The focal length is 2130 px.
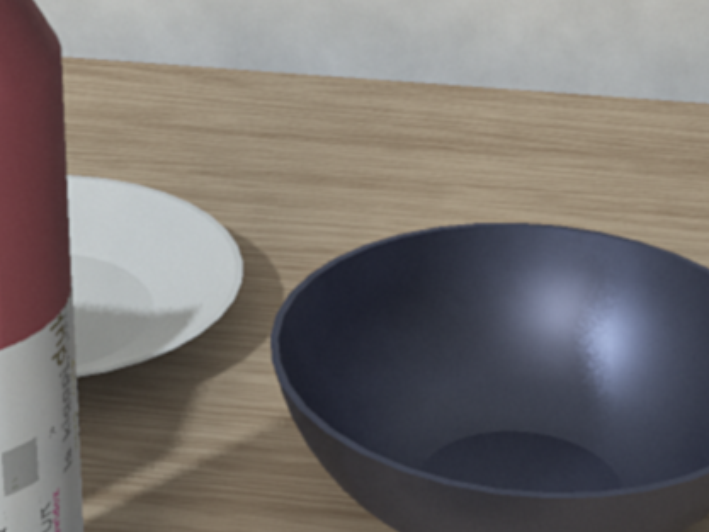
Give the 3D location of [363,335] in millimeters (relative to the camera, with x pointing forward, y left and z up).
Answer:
(850, -3, -28)

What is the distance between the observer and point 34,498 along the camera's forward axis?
64.4 centimetres

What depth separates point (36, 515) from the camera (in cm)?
64.8

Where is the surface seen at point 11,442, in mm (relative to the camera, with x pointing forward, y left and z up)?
(628, 102, -52)

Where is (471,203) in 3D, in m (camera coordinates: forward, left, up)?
(1.035, -0.057, 0.031)

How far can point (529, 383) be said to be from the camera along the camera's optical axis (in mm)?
868

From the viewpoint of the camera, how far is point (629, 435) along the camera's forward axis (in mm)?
845

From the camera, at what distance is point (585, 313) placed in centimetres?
87.0

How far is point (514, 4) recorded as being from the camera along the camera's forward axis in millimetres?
1191

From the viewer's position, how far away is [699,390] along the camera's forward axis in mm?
835

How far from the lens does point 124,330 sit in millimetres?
914

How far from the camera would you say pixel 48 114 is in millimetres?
597
